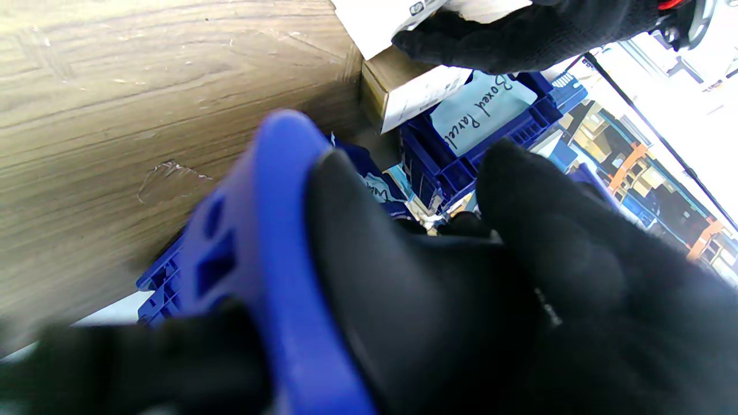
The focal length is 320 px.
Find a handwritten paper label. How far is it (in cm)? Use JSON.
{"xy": [493, 98], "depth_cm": 44.3}
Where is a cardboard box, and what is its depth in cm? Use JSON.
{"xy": [406, 85], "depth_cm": 29.3}
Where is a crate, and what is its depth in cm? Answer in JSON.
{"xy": [441, 173], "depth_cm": 42.8}
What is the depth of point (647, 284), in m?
0.074
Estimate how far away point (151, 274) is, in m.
0.359
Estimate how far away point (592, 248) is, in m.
0.081
